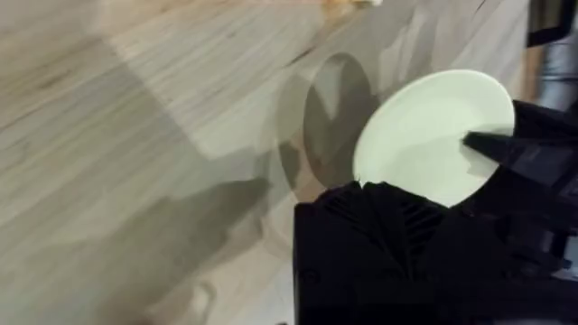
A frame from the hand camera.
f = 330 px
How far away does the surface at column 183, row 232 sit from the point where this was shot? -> ~19.1 cm.
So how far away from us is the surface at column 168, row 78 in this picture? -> ~16.2 cm.
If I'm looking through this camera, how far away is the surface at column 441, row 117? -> ~21.7 cm.
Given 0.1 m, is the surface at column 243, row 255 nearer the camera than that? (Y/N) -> N.
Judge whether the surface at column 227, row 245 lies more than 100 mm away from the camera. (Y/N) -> Y.
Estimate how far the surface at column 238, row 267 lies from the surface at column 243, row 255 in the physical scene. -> ~0.9 cm.
